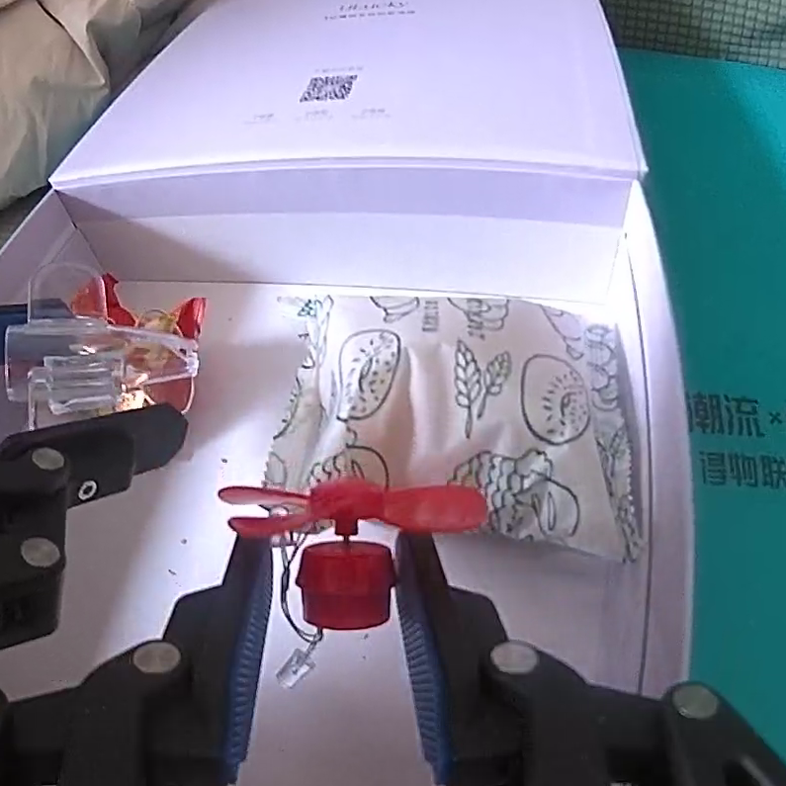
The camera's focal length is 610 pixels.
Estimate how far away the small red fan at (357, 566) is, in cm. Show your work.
Actual span: about 2.9 cm
Edge pixels: (351, 479), (362, 628)
Span in pixels = sqrt((362 - 351)^2 + (628 - 479)^2) = 149 px
Depth = focal length * actual span / span in pixels = 610 * 2.9 / 149 = 11.9 cm
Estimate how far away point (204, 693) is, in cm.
7.3
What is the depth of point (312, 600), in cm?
10.9
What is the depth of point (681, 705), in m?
0.062
